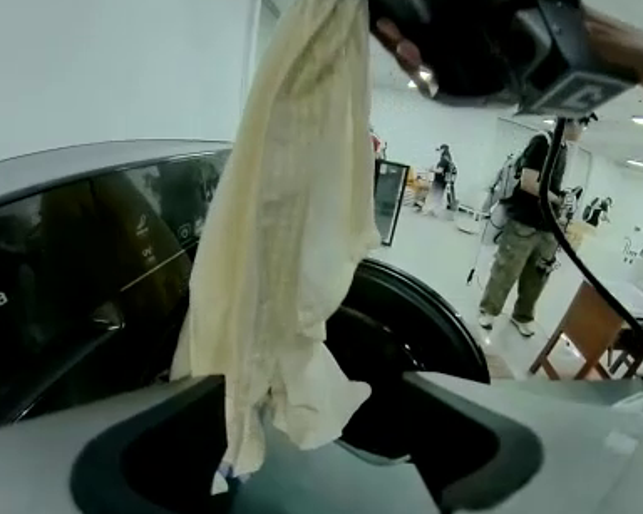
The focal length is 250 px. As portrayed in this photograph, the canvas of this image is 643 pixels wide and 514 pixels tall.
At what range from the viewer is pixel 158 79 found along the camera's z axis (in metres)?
0.863

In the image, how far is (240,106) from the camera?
163.0cm

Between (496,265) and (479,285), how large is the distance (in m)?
0.722

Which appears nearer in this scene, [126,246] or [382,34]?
[382,34]

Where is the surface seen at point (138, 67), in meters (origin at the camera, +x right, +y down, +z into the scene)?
(-0.740, -0.769, 0.739)

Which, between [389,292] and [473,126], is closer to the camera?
[389,292]

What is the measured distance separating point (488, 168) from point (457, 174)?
774mm

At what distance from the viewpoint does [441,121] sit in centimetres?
465.8

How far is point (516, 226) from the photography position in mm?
1457

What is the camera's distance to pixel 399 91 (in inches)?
177.57

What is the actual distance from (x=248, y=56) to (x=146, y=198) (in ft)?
6.487

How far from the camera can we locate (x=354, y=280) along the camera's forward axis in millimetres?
368

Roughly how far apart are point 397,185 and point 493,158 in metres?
3.860

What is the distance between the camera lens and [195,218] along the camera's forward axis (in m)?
0.250

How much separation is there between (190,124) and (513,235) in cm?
211.6

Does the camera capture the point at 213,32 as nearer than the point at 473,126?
Yes

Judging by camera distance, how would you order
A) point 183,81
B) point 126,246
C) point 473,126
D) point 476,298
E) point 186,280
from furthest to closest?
point 473,126 > point 476,298 > point 183,81 > point 186,280 > point 126,246

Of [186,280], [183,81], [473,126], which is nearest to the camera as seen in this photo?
[186,280]

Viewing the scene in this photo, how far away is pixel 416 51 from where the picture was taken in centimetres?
14.4

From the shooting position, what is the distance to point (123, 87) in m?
0.709

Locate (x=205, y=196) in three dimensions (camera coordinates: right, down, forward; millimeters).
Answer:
(-129, -67, 262)

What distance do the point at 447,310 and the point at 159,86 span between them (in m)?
1.356

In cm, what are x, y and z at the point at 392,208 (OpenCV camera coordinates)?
(83.9, -57.1, 289.4)
